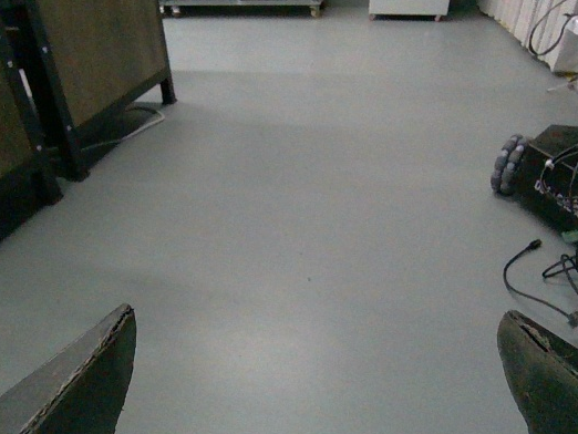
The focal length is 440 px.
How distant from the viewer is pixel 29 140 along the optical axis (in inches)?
42.30

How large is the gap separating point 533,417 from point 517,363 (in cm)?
1.0

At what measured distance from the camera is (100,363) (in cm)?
7.9

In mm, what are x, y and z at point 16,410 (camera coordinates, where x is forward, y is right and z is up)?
(65, -42, -30)

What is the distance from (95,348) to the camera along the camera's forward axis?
79 millimetres

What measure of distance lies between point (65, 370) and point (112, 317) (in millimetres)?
17

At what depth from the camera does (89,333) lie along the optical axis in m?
0.084

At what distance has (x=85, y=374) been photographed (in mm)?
75

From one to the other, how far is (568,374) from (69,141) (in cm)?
132.3

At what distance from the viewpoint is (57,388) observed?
70 mm

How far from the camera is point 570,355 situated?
82 mm

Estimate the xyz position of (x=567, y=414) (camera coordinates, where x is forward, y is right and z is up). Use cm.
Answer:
(7.9, 5.0, -3.6)

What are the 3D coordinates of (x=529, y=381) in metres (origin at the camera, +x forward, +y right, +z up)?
(0.088, 0.048, -0.033)

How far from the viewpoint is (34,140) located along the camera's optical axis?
1.094 metres

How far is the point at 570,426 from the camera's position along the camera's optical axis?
0.256 ft
